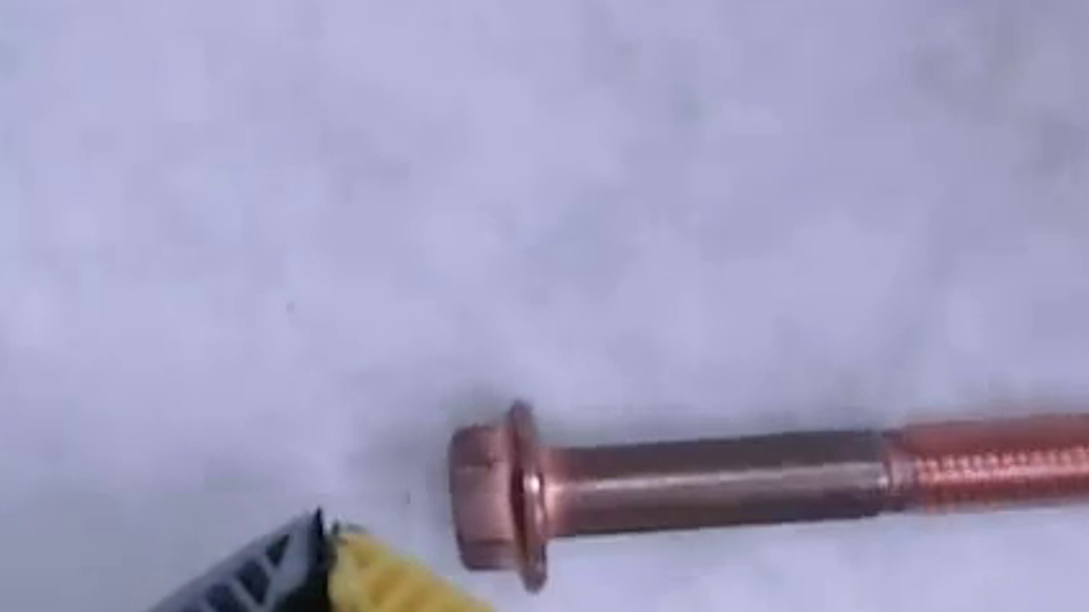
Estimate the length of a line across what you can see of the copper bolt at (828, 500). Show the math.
Physical size ≈ 6.6 cm
Opposite edges: (452, 496), (1058, 503)
Apparent size = √((1058 − 452)² + (503 − 496)²) = 606 px
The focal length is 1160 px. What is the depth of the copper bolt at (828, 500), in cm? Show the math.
Distance = focal length × physical size / apparent size = 1160 × 6.6 / 606 = 12.6 cm
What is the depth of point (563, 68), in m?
0.121
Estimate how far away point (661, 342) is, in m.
0.131
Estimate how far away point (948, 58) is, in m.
0.118
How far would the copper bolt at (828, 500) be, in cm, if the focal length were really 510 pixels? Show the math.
Distance = focal length × physical size / apparent size = 510 × 6.6 / 606 = 5.6 cm
